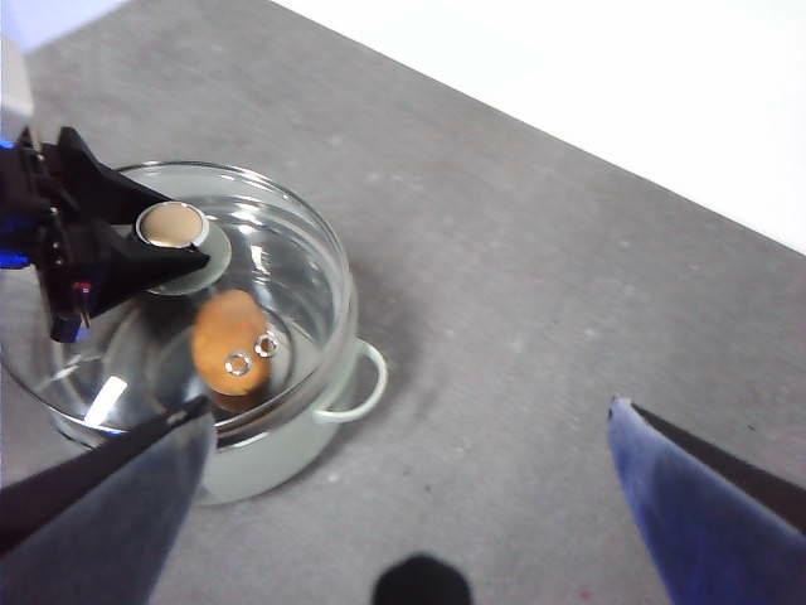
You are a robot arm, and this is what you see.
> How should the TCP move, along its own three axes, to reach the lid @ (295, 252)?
In the end effector's own frame, reaching the lid @ (295, 252) takes a move of 103 millimeters to the left, 69 millimeters down and 366 millimeters forward.
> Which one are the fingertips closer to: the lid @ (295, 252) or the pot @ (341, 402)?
Looking at the lid @ (295, 252) and the pot @ (341, 402), the one closer to the robot's fingers is the pot.
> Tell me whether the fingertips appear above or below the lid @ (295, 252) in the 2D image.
The fingertips appear below the lid @ (295, 252) in the 2D image.
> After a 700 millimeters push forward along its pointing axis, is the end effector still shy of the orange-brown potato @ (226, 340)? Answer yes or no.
No
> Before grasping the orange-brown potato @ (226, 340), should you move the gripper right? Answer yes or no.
No
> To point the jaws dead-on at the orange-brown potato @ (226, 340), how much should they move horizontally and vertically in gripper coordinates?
The sideways and vertical offset from the gripper's axis to the orange-brown potato @ (226, 340) is 149 millimeters to the left and 123 millimeters down.
